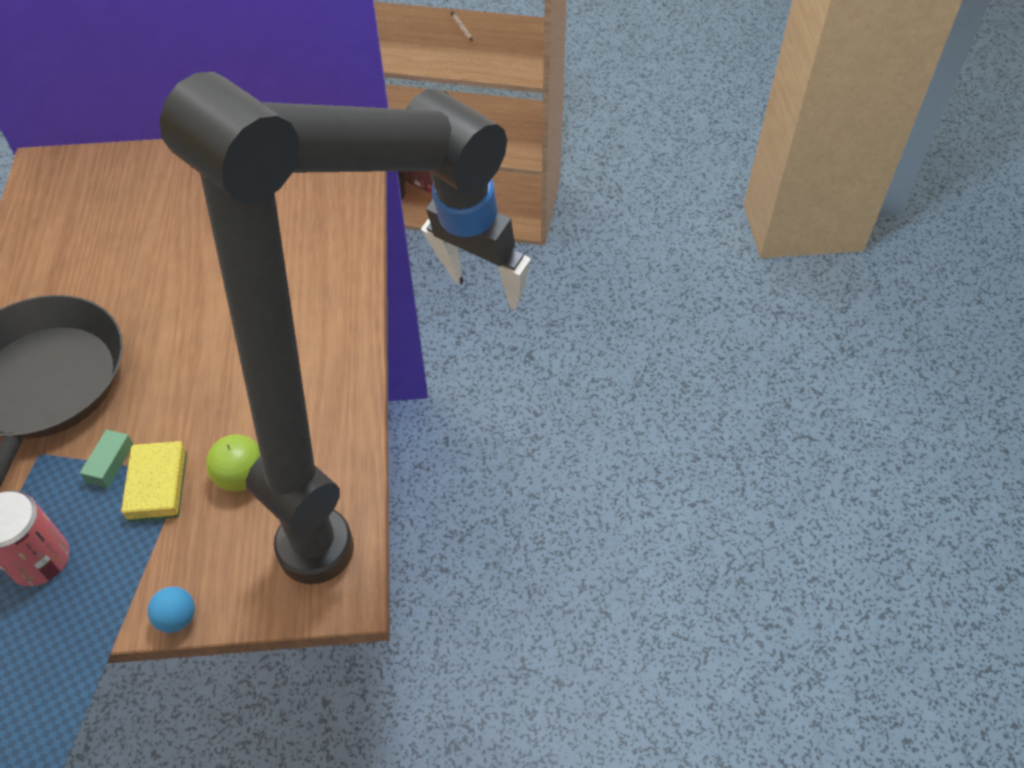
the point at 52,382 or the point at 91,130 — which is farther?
the point at 91,130

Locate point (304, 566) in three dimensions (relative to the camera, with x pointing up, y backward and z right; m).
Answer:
(-0.216, -1.178, -0.246)

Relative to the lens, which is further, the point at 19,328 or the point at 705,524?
the point at 705,524

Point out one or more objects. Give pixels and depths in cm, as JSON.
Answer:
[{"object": "sponge", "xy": [154, 481], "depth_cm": 125.7}, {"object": "block", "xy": [106, 458], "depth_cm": 128.1}]

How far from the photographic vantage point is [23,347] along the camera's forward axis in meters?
1.42

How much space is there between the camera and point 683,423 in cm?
230.4

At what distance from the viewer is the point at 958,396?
7.676ft

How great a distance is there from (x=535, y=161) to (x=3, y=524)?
1.63 meters

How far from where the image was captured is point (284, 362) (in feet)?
3.01

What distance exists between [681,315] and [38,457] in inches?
63.16

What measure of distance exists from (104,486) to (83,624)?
7.35 inches

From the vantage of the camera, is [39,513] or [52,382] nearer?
[39,513]

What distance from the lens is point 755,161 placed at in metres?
2.58

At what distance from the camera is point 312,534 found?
1.14m

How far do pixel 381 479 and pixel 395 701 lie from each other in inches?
32.02

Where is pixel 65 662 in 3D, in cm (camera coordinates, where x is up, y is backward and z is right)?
(-32.1, -114.8, -51.5)

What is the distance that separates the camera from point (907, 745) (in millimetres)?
1871

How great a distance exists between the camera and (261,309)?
856mm
